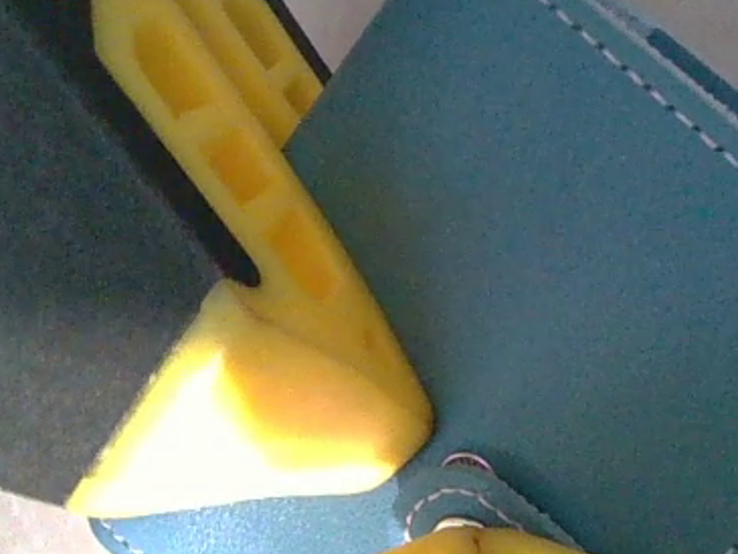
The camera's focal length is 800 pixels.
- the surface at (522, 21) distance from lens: 8.1 cm
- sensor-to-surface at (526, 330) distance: 8.5 cm
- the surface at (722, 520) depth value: 7.5 cm
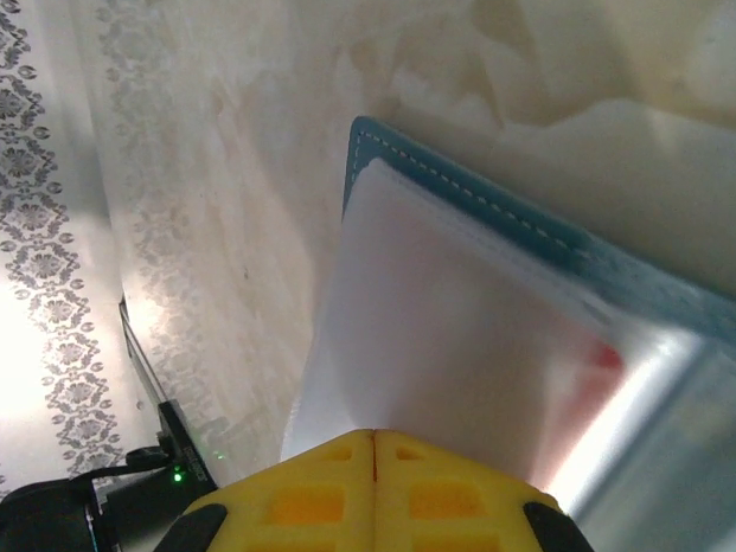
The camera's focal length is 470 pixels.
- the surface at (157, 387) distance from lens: 48.9 cm
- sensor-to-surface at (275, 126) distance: 14.4 cm
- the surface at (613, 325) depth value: 6.1 cm
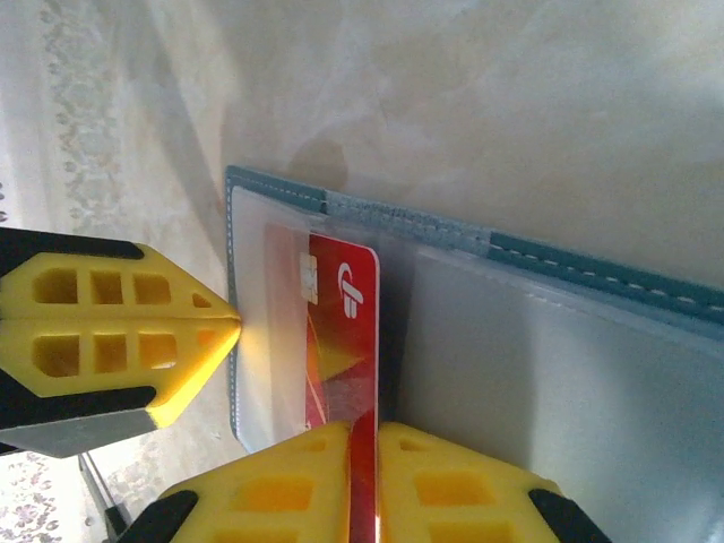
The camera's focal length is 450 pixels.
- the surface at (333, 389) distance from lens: 9.8 cm
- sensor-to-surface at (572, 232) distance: 6.9 cm
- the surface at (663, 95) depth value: 5.8 cm
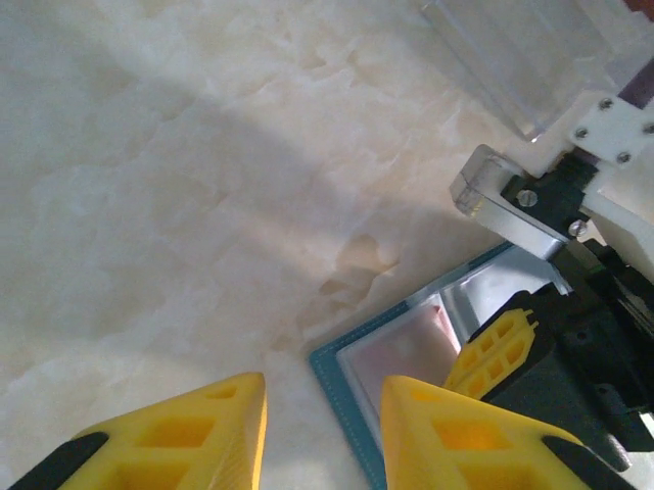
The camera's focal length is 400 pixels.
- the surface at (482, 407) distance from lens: 7.4 cm
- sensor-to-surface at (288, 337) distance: 19.7 cm
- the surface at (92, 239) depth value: 17.8 cm
